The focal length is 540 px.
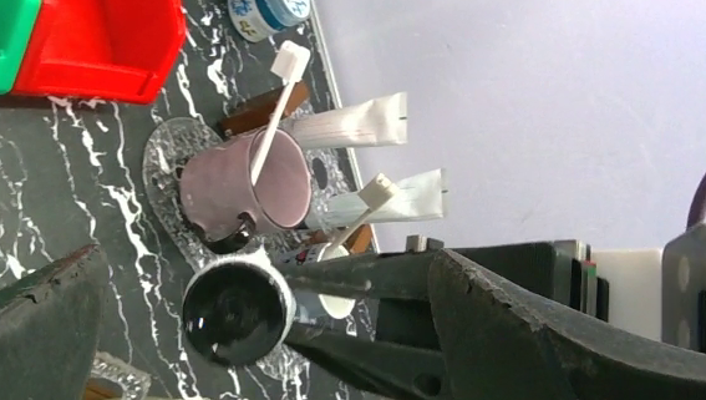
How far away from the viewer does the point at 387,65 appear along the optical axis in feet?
2.591

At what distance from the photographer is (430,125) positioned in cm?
78.0

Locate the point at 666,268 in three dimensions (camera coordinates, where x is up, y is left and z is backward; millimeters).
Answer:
(-21, -97, -184)

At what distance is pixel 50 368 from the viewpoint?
0.333 ft

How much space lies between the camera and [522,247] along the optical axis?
196mm

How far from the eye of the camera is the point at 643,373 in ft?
0.226

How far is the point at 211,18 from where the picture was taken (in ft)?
1.794

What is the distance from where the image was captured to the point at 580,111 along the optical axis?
70.2 centimetres

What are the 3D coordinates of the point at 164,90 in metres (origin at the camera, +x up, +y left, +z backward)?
(0.100, 0.171, -0.471)

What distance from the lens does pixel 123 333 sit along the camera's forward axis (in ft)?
1.271

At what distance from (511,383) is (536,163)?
26.40 inches

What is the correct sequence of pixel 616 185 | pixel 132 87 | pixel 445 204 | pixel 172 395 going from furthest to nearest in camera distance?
pixel 616 185 → pixel 445 204 → pixel 172 395 → pixel 132 87

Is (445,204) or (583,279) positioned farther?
(445,204)

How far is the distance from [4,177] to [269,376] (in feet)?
1.033

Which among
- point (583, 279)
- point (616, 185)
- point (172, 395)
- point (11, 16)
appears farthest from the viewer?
point (616, 185)

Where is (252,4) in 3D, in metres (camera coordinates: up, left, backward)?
(0.208, 0.107, -0.559)

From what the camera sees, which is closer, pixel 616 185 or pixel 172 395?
pixel 172 395

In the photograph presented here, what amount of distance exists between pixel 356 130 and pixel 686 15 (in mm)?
413

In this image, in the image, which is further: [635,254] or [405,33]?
[405,33]

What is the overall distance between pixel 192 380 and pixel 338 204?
0.220m

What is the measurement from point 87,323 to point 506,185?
0.686 metres

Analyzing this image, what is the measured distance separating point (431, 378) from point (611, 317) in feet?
0.211

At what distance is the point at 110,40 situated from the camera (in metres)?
0.419
